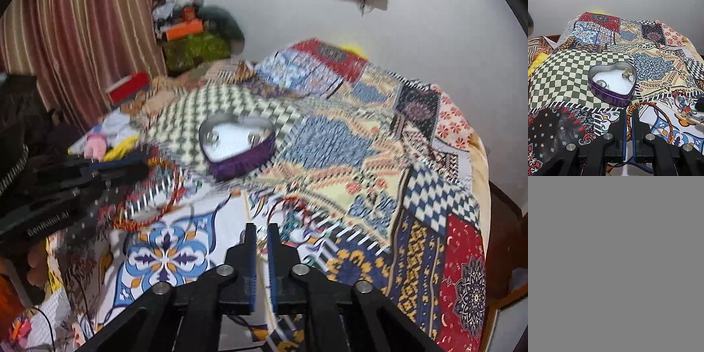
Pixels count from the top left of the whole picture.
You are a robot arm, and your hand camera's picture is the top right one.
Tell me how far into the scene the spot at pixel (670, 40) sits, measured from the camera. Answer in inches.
24 in
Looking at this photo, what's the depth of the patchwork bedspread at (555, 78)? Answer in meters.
0.23 m
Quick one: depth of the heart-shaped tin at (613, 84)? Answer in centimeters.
23 cm
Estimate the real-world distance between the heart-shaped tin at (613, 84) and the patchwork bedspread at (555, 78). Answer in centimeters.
13 cm
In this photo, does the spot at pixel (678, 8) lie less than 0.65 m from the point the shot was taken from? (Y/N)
N
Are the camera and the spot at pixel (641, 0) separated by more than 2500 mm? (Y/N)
N
